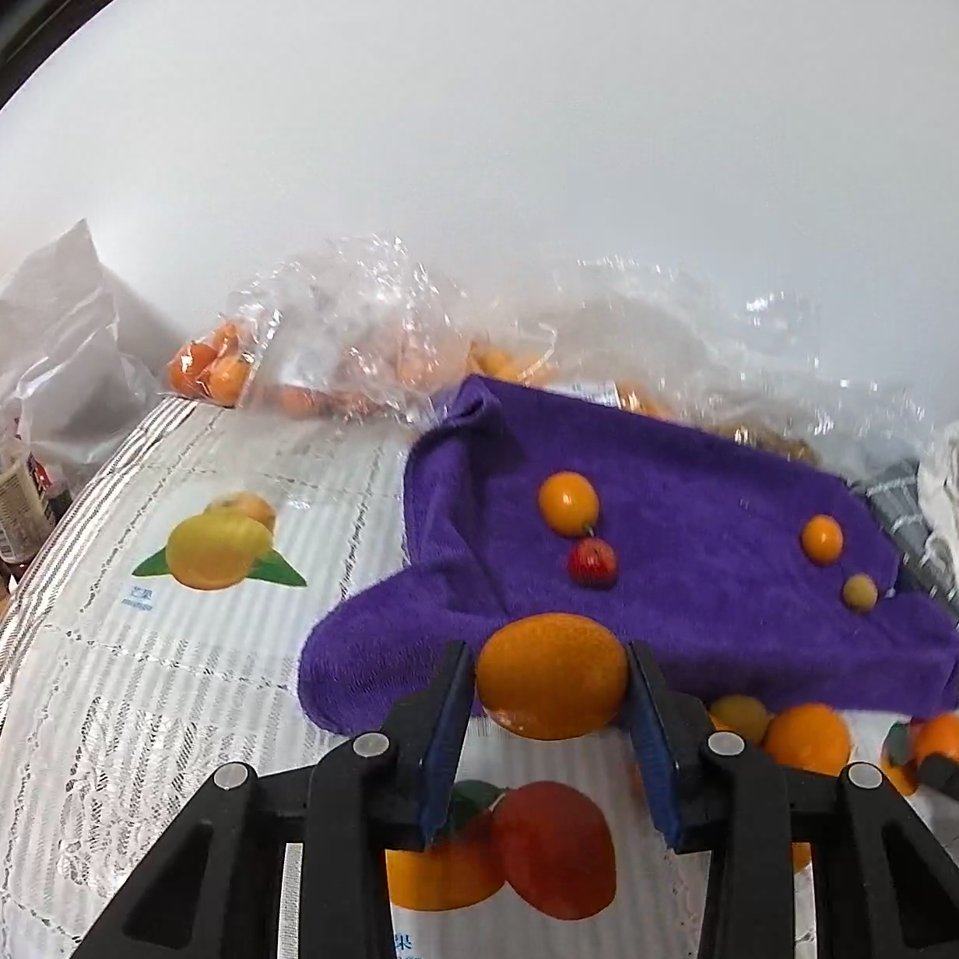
If a robot misplaced the small orange near (820, 537) onto the red fruit near (591, 562)'s location, which direction in the image fixes it, right or left? right
From the camera's view, can you rule out the red fruit near (591, 562) being to the left of the small orange near (820, 537)? no
A person stands in front of the camera, facing it. Which of their hands, left or right, is farther from the purple towel near (703, 516)? right
Would shoving the purple towel near (703, 516) rightward bring it closer to the middle of the picture? no
